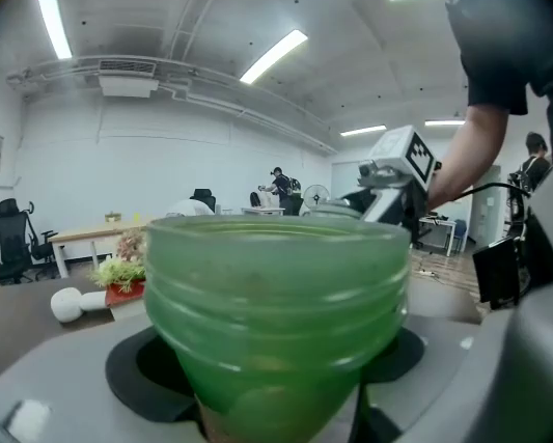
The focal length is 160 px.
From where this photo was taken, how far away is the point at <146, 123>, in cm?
~215.0 cm
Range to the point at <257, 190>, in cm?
~394.2 cm
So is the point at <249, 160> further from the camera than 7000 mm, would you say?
no
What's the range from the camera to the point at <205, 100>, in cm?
~231.4 cm
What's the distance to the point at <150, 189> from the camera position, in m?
~2.415 m
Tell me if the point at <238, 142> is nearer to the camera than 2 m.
no
